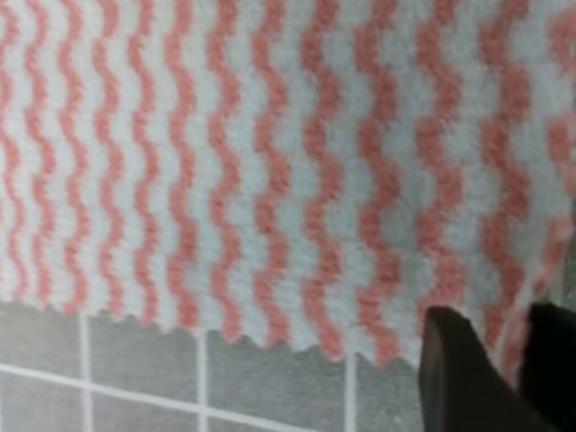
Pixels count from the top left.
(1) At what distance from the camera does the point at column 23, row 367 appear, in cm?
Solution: That's 21.1 centimetres.
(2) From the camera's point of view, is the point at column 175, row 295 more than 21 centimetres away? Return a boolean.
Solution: False
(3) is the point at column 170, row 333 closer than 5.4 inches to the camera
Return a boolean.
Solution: False
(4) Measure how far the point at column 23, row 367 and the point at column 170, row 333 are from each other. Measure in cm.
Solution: Looks like 7.2 centimetres.
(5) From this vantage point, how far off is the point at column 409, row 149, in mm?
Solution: The depth is 133 millimetres.
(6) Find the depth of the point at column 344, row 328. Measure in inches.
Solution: Looks like 5.8 inches.
